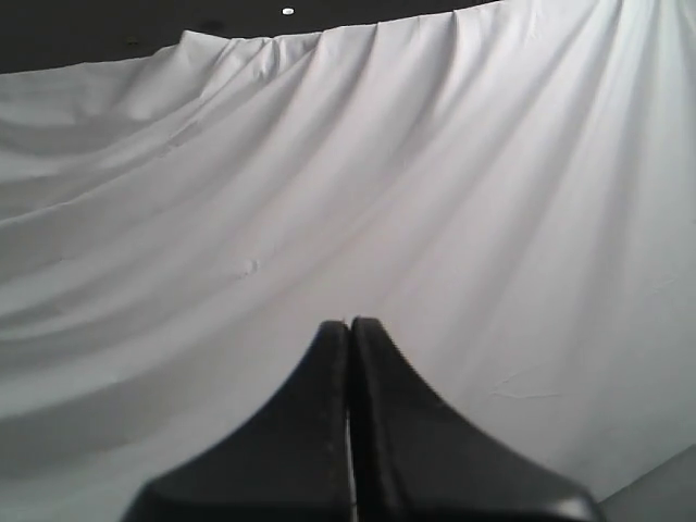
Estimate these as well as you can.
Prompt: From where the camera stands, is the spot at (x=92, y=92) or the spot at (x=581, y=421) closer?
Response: The spot at (x=581, y=421).

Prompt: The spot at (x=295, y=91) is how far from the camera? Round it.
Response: 38 inches.

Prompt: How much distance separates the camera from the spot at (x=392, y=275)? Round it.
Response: 36 inches.

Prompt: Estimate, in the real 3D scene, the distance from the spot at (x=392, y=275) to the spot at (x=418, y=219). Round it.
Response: 4 inches.

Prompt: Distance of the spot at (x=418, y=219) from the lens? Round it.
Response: 36 inches.

